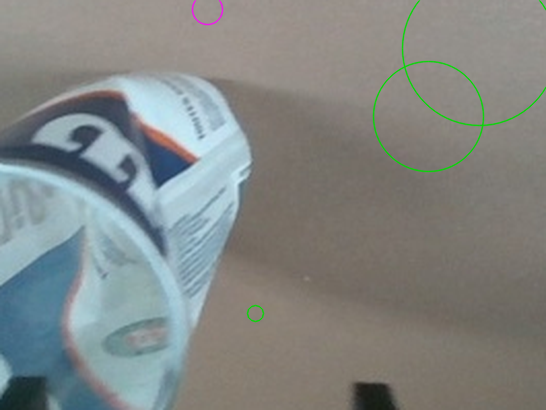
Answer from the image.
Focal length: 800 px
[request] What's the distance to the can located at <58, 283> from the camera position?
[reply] Estimated at 20.6 centimeters.
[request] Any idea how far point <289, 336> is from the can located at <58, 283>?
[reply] Approximately 19.4 centimeters.
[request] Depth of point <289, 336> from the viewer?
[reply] Somewhere near 38.4 centimeters.
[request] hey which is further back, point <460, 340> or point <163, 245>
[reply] It would be point <460, 340>.
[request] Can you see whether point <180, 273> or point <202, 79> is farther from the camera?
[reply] The more distant is point <202, 79>.
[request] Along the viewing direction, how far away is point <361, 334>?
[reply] Around 38.2 centimeters.
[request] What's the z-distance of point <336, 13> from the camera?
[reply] Approximately 34.4 centimeters.
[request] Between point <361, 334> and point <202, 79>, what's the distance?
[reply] About 14.0 centimeters, straight-line.
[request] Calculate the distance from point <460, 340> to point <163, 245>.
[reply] It comes to 23.7 centimeters.
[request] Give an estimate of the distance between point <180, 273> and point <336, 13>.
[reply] Around 18.6 centimeters.
